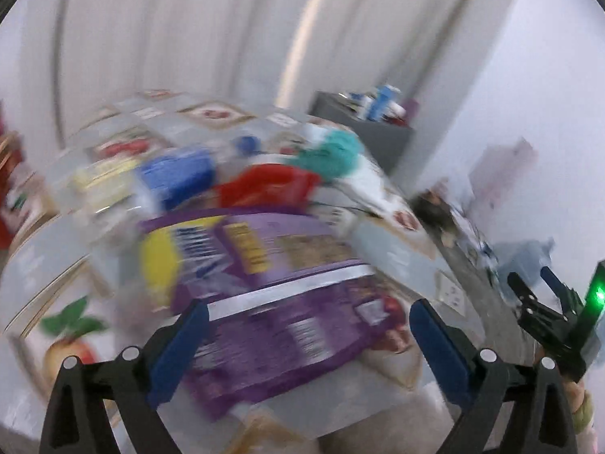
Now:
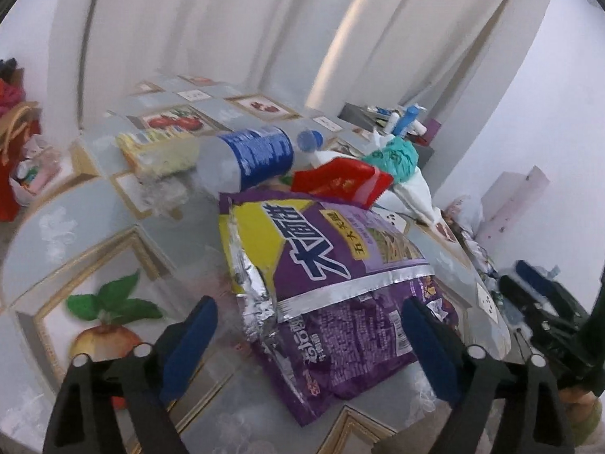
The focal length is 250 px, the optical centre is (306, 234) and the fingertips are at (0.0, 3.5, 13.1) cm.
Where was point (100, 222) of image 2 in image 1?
[62, 254]
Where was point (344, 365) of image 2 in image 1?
[245, 372]
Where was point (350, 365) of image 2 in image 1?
[251, 372]
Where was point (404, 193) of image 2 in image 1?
[345, 187]
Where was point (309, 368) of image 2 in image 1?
[208, 374]
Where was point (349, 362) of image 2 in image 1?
[250, 369]
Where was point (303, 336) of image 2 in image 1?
[203, 344]
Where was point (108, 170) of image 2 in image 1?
[65, 207]
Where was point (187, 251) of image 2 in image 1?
[125, 273]
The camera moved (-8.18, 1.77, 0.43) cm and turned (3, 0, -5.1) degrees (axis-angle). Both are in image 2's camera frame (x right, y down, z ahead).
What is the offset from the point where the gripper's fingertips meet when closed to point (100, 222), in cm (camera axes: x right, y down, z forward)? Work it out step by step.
Same point in image 1: (62, 254)
Lens distortion: too large to triangulate
Depth by eye ≈ 16.1 cm
Right of the camera ≈ -17.8 cm
Down from the camera ≈ -1.0 cm
Offset = (right, down, depth) - fingertips = (-17.8, -1.0, 16.1) - (0.0, 3.5, 13.1) = (-17.8, -4.5, 3.0) cm
Between the fingers? no
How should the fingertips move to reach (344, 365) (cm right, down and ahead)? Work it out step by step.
Same point in image 1: (245, 372)
Lens distortion: too large to triangulate
Depth by eye ≈ 14.4 cm
Right of the camera ≈ 2.5 cm
Down from the camera ≈ 8.4 cm
Offset = (right, down, depth) - fingertips = (2.5, 8.4, 14.4) - (0.0, 3.5, 13.1) = (2.5, 4.9, 1.3) cm
Between the fingers? no
